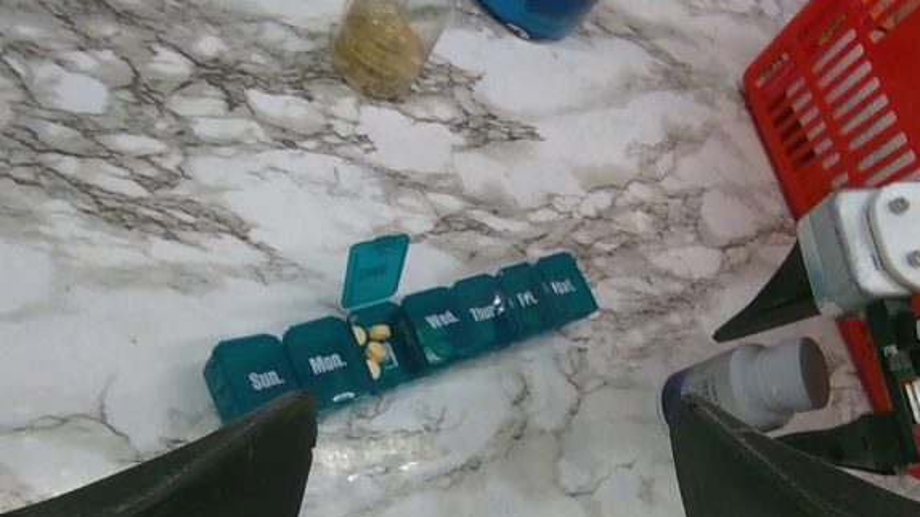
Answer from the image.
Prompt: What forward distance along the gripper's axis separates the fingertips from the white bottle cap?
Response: The along-axis distance from the fingertips to the white bottle cap works out to 10.4 centimeters.

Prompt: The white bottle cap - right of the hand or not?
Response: yes

